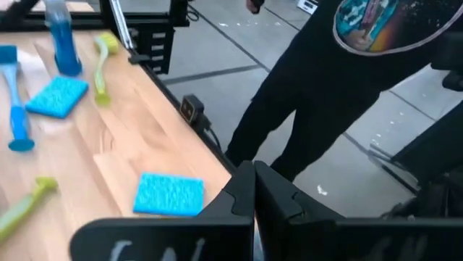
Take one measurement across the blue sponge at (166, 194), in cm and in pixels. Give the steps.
True size ≈ 10.2 cm
Opposite edges: (137, 192), (202, 198)
Size in pixels = sqrt((202 - 137)^2 + (198 - 192)^2) = 65 px
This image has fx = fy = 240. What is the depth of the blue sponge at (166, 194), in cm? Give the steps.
Depth = focal length * true size / size in pixels = 240 * 10.2 / 65 = 37.7 cm
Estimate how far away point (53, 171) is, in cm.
36.2
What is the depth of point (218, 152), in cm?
48.6
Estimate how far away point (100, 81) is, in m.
0.51
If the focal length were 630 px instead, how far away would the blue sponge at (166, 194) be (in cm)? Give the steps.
Depth = focal length * true size / size in pixels = 630 * 10.2 / 65 = 98.9 cm
